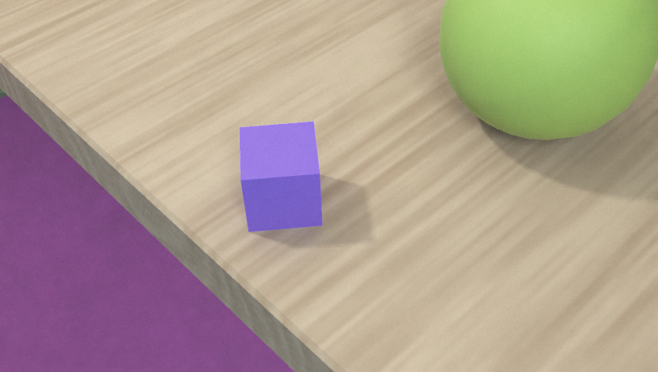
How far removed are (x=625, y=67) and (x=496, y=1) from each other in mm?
49

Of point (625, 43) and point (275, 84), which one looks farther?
point (275, 84)

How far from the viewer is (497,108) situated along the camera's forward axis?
0.279m

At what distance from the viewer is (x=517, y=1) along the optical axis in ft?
0.856

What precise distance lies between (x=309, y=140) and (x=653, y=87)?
0.157 metres

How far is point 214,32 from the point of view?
36.6 centimetres

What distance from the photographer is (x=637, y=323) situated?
0.249 meters

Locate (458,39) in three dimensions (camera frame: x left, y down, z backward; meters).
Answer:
(-0.046, -0.052, -0.279)

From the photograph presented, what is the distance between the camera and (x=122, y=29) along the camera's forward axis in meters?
0.370

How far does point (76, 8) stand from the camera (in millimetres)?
383

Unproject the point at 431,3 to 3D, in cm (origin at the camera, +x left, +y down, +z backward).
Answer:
(-5.0, -8.9, -37.8)

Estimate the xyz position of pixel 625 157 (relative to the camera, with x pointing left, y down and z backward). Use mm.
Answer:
(-115, -11, -301)

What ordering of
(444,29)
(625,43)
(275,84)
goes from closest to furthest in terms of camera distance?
(625,43) → (444,29) → (275,84)

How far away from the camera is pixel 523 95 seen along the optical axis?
10.59 inches

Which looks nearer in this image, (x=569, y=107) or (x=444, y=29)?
(x=569, y=107)

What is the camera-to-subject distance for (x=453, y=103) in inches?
12.84

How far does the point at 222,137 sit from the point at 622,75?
15.3cm

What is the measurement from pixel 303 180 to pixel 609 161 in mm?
122

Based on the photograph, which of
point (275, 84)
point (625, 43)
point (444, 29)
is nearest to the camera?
point (625, 43)

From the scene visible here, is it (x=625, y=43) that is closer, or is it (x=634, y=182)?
(x=625, y=43)

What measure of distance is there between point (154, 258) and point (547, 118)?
3.780 ft

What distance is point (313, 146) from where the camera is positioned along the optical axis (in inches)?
10.66

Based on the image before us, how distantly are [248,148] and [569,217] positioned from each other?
0.387 feet
